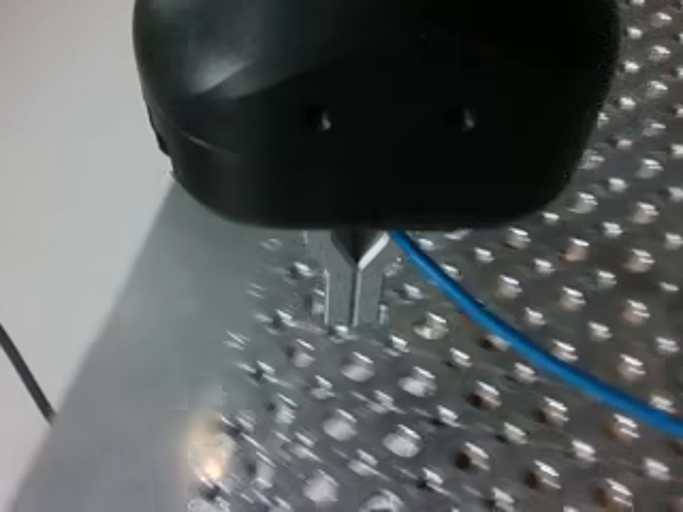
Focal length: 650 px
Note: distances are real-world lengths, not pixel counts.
Pixel (60, 316) and pixel (39, 385) sit about 2.6 cm from each other.
distance from pixel (357, 400) to pixel (376, 464) is roughly 2.1 cm
The distance from the camera to pixel (357, 400) is 20.7 cm.
Checking pixel (60, 316) against pixel (376, 464), the farther from the camera turns out to be pixel (60, 316).
The Euclidean distance from pixel (212, 261) to pixel (654, 199) measures 16.0 cm.
The depth at pixel (212, 261) is 23.7 cm.
